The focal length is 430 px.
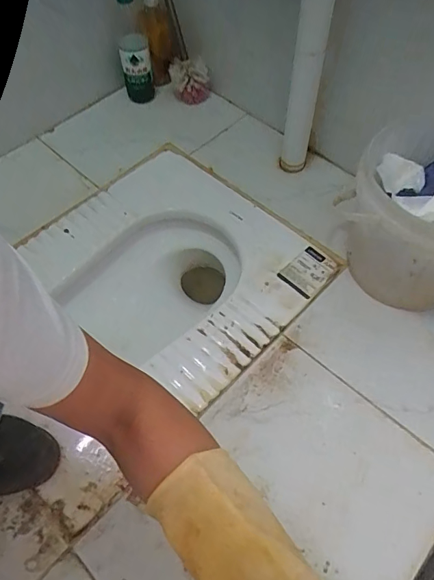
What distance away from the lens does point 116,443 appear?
0.360m

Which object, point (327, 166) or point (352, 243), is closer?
point (352, 243)

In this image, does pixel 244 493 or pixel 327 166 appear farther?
pixel 327 166

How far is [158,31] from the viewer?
1.057 meters

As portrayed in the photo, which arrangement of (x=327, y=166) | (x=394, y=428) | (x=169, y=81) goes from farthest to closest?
1. (x=169, y=81)
2. (x=327, y=166)
3. (x=394, y=428)

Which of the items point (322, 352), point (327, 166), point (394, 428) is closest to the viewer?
point (394, 428)

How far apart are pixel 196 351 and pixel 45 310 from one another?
42.4cm

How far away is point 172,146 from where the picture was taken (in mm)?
978

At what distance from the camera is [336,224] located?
947mm

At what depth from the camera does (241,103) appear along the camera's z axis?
1.126 metres

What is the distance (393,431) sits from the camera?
2.009 ft

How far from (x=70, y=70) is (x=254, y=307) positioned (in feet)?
2.459

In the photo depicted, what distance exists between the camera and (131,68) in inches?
39.30

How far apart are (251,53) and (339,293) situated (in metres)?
0.631

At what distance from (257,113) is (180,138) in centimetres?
20.1

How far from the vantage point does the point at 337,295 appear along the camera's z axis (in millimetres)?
755

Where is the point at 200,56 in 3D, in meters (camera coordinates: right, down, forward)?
(-0.045, -0.653, 1.209)

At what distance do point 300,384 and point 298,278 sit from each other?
0.205 m

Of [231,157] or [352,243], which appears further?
[231,157]

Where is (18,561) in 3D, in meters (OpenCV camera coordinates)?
(-0.245, 0.334, 0.531)

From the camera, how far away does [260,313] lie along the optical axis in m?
0.734

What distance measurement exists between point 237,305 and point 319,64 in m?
0.464

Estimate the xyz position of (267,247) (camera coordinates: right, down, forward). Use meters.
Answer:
(0.096, -0.082, 0.823)
